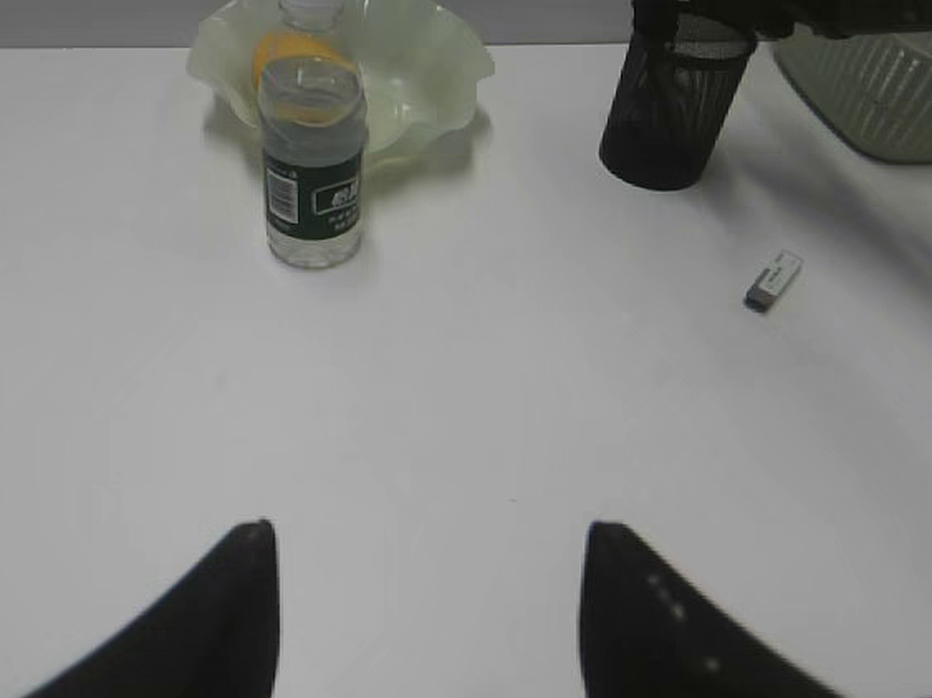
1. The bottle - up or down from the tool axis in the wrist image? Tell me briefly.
Looks like up.
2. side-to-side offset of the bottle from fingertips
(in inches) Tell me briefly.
Maybe 2.2 inches to the left.
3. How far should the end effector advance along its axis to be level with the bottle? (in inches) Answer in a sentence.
It's 13.8 inches.
